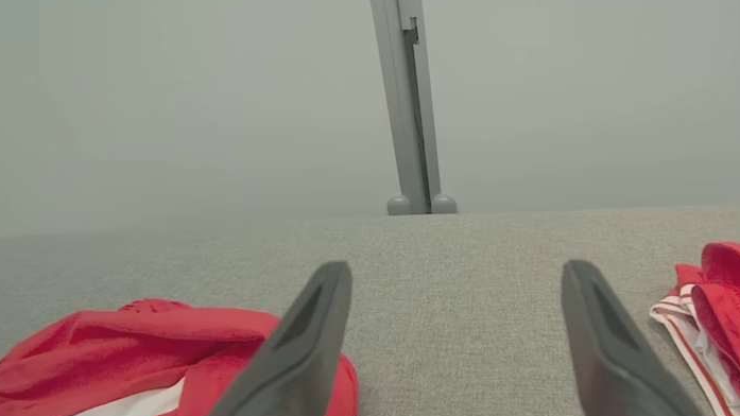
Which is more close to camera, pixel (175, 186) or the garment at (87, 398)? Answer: the garment at (87, 398)
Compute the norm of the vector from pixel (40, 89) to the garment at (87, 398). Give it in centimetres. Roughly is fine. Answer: 81 cm
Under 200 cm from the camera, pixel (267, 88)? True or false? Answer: true
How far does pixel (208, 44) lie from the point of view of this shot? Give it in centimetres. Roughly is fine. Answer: 80 cm
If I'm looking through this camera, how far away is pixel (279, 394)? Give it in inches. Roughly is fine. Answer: 3 in
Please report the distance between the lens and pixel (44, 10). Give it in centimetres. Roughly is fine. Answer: 84 cm
